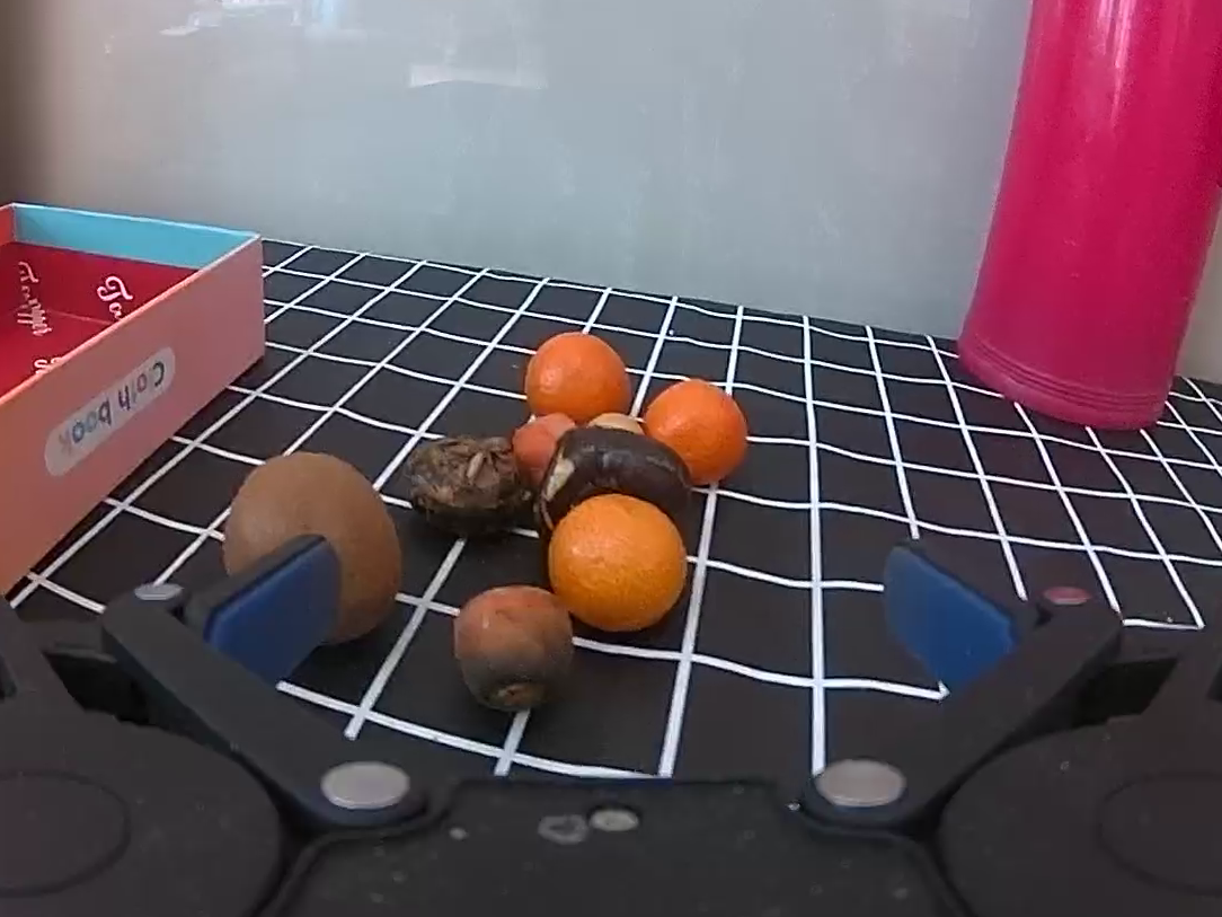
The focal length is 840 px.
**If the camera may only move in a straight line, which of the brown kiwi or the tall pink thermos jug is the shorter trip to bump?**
The brown kiwi.

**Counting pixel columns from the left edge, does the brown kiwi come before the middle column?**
Yes.

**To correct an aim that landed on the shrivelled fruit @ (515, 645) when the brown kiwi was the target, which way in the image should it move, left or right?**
Left.

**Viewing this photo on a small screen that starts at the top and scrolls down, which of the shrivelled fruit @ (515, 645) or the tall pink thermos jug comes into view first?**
The tall pink thermos jug.

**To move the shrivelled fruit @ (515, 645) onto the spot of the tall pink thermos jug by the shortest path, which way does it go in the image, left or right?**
Right.

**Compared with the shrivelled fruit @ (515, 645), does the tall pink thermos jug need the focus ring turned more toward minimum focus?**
No.

